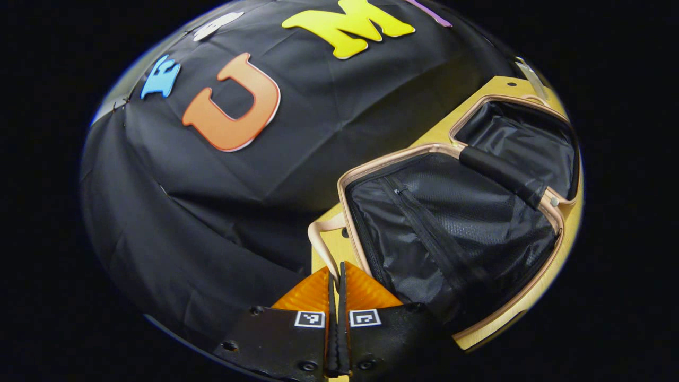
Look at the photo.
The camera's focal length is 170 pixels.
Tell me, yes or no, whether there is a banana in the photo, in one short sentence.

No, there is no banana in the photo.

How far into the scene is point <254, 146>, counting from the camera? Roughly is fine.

373 millimetres

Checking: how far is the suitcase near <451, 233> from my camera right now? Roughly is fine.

173 millimetres

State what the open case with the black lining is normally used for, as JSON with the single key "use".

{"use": "carrying and storing belongings"}

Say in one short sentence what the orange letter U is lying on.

The orange letter U is lying on black fabric.

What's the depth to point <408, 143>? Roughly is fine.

420 millimetres

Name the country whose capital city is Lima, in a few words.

Peru

